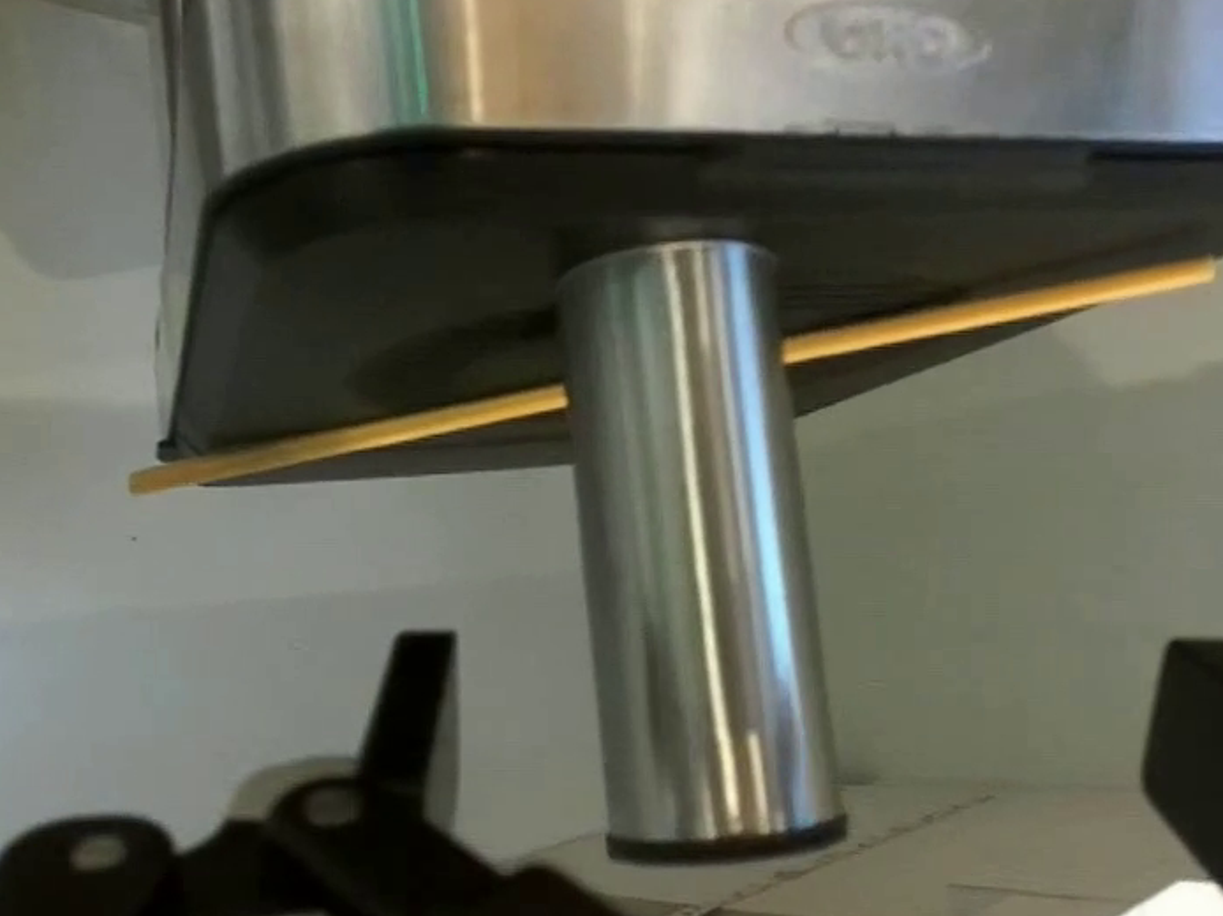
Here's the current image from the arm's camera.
If I'm looking through this camera, how far away is the coffee maker at (635, 48)? [cm] Just the number.
=> 15.5
What width must the gripper clear to close on the metal container at (688, 525)? [cm] Just the number.
=> 3.0
Could you tell me how long the metal container at (688, 525) is in the real world? [cm] Just the number.
=> 8.0
